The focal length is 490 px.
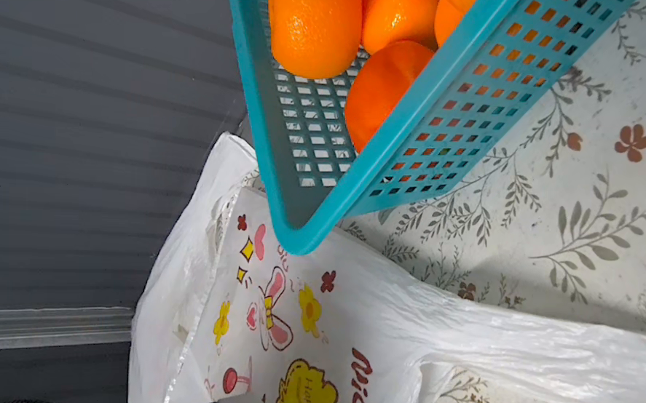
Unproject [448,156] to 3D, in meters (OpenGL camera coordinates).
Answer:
(0.068, 0.023, -0.255)

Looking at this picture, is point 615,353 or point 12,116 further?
point 12,116

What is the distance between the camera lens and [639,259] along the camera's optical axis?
194mm

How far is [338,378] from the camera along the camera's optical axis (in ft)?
1.152

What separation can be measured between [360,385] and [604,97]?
22.7 cm

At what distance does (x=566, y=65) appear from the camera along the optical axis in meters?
0.228

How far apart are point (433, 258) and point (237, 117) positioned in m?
0.427

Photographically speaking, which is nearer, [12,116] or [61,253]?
[12,116]

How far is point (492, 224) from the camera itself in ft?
0.891

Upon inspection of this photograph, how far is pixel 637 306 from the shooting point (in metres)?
0.193

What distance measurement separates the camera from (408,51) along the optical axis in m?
0.267

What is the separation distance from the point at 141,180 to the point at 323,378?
18.91 inches

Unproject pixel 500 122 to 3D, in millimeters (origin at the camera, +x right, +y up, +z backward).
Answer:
(95, 40, -247)

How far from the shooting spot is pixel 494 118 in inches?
9.46

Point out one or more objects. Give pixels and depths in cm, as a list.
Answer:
- teal basket (546, 18): 18.9 cm

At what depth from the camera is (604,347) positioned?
19.8 centimetres

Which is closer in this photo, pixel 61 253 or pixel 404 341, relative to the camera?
pixel 404 341

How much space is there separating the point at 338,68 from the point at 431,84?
147 millimetres
